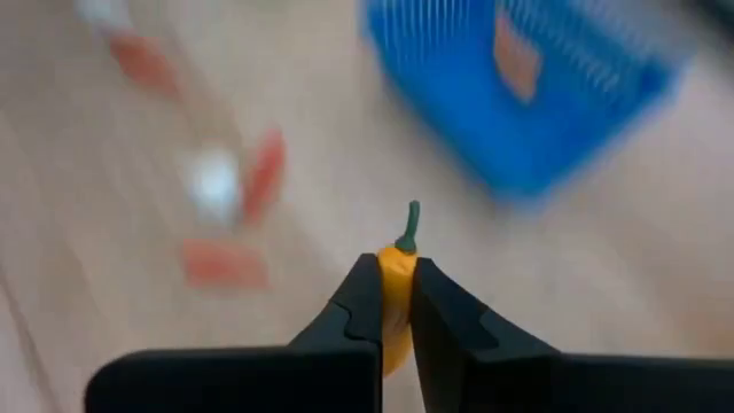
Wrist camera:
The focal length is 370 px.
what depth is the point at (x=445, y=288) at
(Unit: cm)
About 8.4 centimeters.

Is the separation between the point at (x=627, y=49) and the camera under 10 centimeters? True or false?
false

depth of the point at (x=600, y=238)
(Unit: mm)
Close to 228 millimeters.

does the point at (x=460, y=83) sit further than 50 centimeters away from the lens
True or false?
false

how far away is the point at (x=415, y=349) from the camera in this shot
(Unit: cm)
Looks like 9.3 centimeters.

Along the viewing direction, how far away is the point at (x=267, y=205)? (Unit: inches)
9.9 inches or so.

